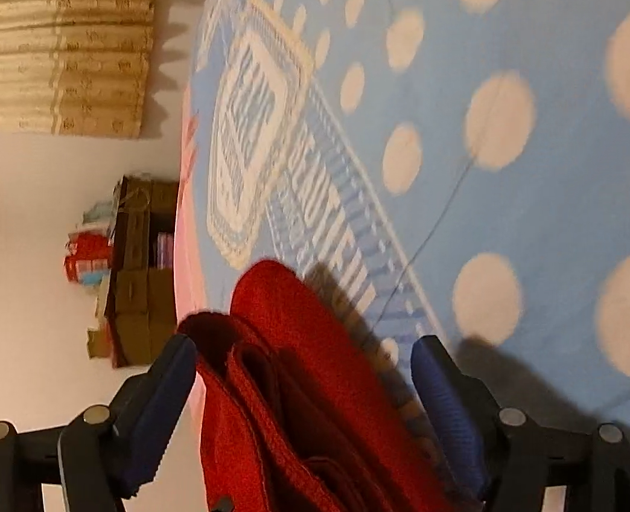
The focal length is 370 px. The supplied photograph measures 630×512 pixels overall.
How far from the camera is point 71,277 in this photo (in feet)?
7.180

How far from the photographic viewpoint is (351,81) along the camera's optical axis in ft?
0.644

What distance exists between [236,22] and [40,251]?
2.705 metres

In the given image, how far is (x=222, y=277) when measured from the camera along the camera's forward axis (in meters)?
0.504

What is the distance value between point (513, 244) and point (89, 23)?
2.263 meters

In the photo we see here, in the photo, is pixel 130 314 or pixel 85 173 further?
pixel 85 173

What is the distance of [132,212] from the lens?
217.8 centimetres

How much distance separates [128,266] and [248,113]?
1812 mm

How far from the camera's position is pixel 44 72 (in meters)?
1.561

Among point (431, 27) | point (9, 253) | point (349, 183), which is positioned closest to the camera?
point (431, 27)

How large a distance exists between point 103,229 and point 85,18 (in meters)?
1.476

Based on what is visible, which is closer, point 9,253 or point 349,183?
point 349,183

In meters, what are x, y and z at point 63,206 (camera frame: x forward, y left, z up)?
(2.368, 1.946, 0.370)

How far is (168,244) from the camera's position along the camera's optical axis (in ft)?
7.127

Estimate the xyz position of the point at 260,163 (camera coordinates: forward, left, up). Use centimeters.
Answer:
(36.2, 5.4, 9.2)

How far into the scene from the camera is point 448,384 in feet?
0.297

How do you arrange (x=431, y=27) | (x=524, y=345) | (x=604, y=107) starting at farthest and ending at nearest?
(x=431, y=27), (x=524, y=345), (x=604, y=107)

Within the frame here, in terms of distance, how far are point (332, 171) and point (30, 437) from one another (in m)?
0.202

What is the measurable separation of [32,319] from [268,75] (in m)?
2.541

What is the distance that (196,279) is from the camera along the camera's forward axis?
0.618m

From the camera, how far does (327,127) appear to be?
0.753 feet

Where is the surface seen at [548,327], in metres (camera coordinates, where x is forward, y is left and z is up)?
(0.088, -0.066, -0.021)
